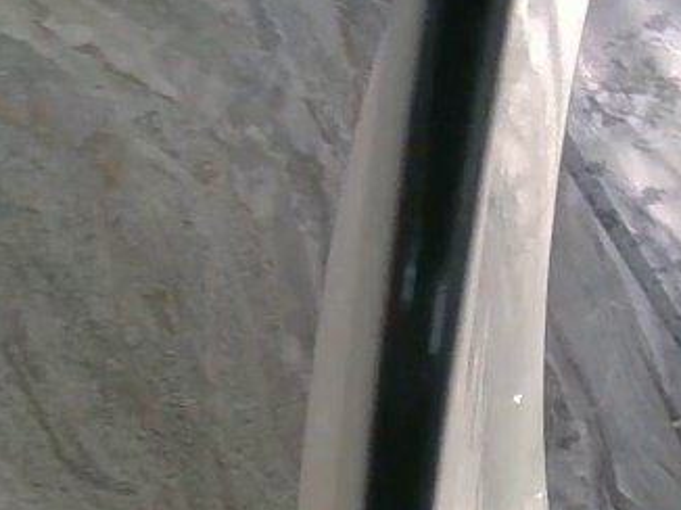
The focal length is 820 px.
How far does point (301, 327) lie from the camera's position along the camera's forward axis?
0.836 feet

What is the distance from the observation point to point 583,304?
39.6 cm

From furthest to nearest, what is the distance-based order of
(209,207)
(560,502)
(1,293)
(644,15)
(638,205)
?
(638,205)
(644,15)
(560,502)
(209,207)
(1,293)

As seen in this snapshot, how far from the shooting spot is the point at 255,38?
0.923ft

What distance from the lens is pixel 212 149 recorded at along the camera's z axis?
0.251 m

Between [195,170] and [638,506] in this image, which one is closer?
[195,170]

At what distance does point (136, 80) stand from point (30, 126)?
0.040 metres

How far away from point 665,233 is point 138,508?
0.369m

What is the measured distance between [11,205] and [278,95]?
10.9 centimetres

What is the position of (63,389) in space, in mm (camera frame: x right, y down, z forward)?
(-66, 32, 192)

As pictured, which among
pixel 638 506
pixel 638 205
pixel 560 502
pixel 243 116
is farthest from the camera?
pixel 638 205

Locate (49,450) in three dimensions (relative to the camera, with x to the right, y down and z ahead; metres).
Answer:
(-0.067, 0.045, 0.184)

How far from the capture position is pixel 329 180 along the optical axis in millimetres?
286

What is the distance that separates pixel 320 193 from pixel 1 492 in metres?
0.146

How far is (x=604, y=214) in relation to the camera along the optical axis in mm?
460

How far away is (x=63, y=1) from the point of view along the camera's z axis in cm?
22.9

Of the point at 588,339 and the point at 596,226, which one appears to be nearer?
the point at 588,339

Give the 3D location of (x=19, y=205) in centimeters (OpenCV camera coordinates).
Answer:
(-7.7, -1.2, 19.9)

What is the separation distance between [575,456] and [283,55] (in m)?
0.206

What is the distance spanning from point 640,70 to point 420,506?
411 mm

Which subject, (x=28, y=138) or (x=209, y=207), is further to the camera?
(x=209, y=207)

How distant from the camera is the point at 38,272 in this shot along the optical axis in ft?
0.647

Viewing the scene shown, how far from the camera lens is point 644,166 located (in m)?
0.451
